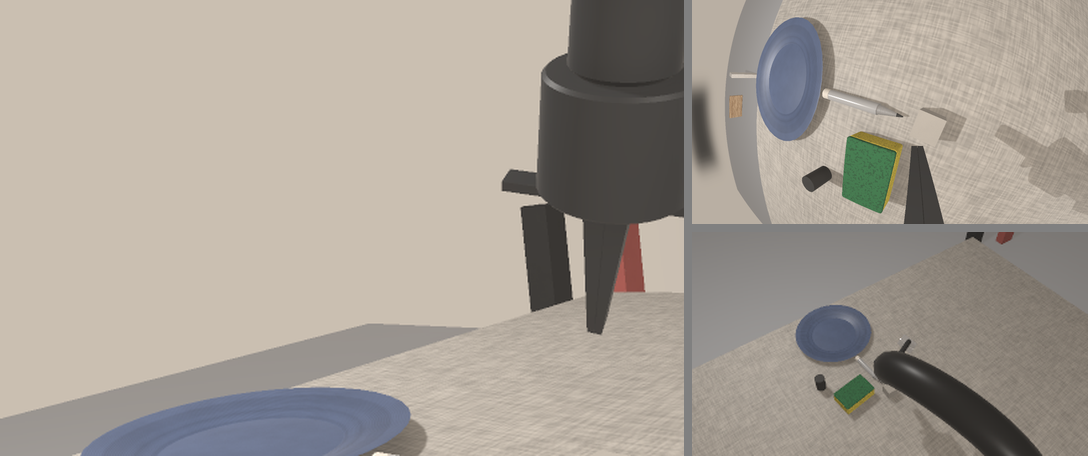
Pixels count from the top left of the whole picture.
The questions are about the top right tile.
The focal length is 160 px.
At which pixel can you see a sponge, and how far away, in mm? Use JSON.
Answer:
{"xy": [870, 170], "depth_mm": 201}

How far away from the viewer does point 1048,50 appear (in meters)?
0.136

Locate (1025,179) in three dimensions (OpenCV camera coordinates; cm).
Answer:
(20.7, 10.3, 16.4)

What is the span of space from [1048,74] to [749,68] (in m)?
3.075

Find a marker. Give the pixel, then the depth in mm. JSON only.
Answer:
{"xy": [858, 103], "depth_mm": 219}

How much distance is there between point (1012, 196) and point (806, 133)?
385 millimetres

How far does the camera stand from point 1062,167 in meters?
0.138

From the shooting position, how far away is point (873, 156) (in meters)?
0.197

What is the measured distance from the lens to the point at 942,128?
0.559 feet

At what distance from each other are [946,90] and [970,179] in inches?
5.18

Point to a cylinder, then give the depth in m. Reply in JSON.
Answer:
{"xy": [816, 179], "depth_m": 0.237}

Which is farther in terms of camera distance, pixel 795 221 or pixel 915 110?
pixel 795 221

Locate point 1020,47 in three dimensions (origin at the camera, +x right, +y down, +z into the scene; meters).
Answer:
(0.177, -0.090, 0.154)

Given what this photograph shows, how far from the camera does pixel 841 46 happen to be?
23.9 cm

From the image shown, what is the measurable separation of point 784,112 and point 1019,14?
46.6 cm

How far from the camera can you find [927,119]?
175mm

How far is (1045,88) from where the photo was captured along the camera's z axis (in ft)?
0.479

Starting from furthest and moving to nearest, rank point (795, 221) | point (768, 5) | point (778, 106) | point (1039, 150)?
1. point (768, 5)
2. point (795, 221)
3. point (778, 106)
4. point (1039, 150)

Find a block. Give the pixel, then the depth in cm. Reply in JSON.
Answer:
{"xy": [928, 126], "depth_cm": 17.5}

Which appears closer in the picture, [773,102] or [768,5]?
[773,102]

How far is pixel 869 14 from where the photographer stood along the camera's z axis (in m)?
0.219

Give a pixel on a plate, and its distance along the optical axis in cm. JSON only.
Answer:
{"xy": [790, 78], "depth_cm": 28.2}
